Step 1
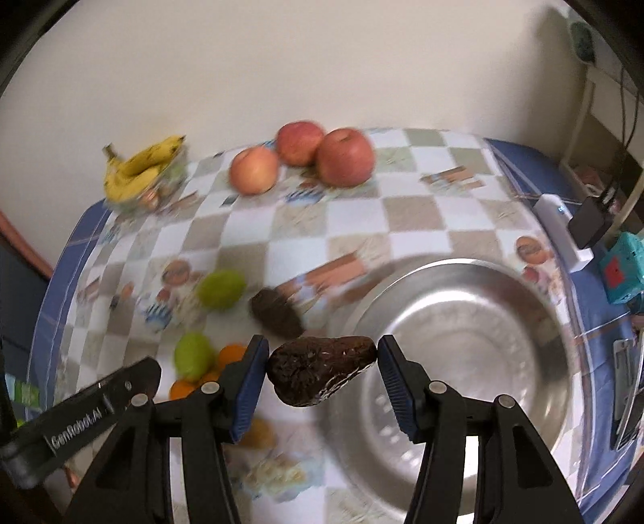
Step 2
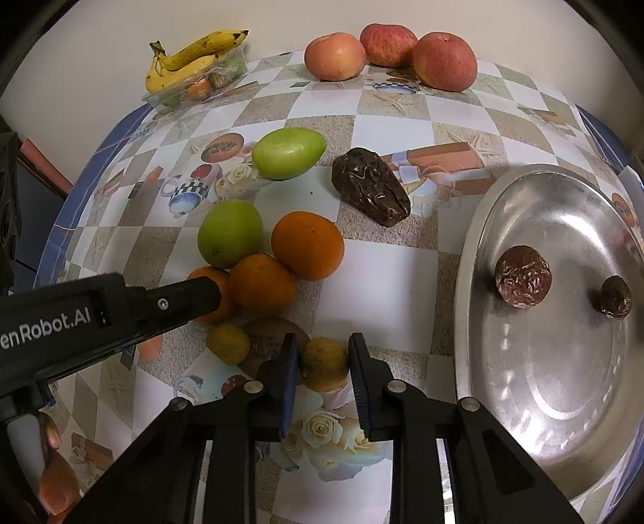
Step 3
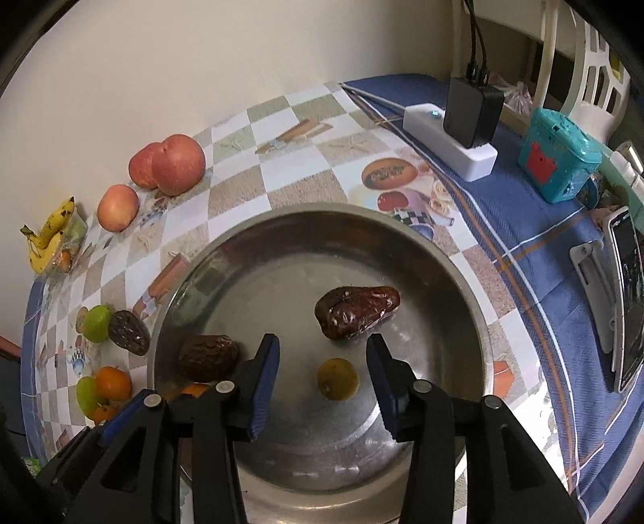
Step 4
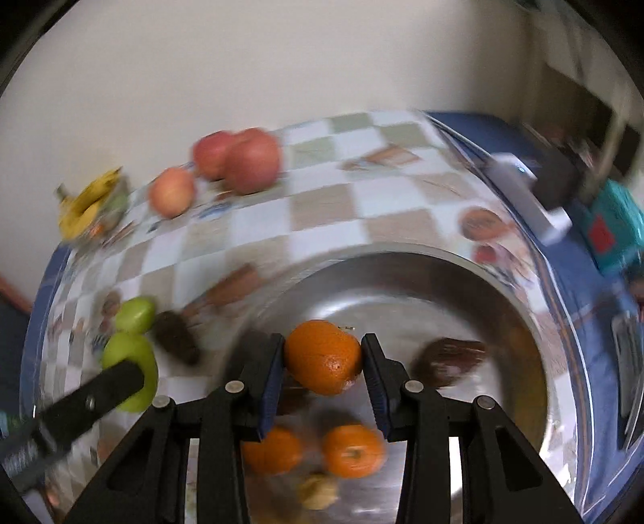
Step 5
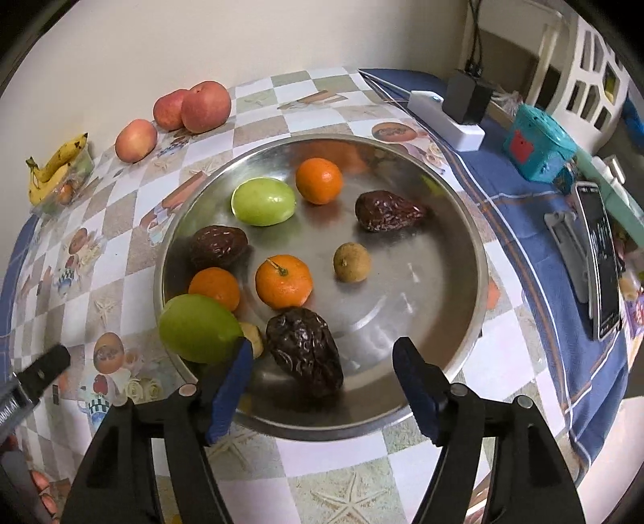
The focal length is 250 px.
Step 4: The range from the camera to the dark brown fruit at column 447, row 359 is 13 centimetres.
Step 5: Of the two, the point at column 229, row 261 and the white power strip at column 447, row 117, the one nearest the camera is the point at column 229, row 261.
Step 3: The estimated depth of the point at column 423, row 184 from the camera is 19 centimetres.
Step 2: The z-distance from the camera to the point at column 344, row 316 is 13 centimetres.
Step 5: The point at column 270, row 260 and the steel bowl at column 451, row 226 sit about 13 centimetres from each other.
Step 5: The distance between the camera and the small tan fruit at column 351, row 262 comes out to 15 centimetres.
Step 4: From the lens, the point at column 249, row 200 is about 27 centimetres away.
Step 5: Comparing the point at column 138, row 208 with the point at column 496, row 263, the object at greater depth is the point at column 138, row 208.
